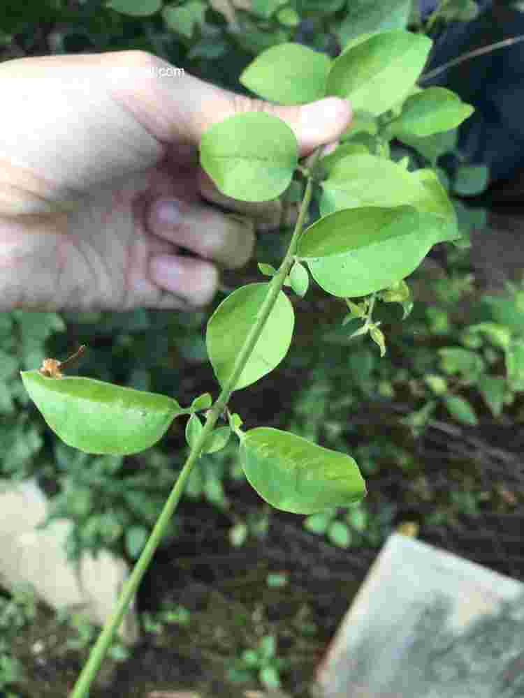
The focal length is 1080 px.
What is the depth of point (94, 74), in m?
0.415
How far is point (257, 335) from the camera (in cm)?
29.6
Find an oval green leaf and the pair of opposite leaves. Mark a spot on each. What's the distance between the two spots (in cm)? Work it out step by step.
Oval green leaf: at (101, 412), depth: about 28.3 cm
Pair of opposite leaves: at (151, 418), depth: about 28.7 cm
Gap across the image: about 1.3 cm
Depth gap = 28.7 - 28.3 = 0.4 cm
Straight-line distance = sqrt(gap across the image^2 + depth gap^2) = sqrt(1.3^2 + 0.4^2) = 1.4 cm
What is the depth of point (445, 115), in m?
0.370
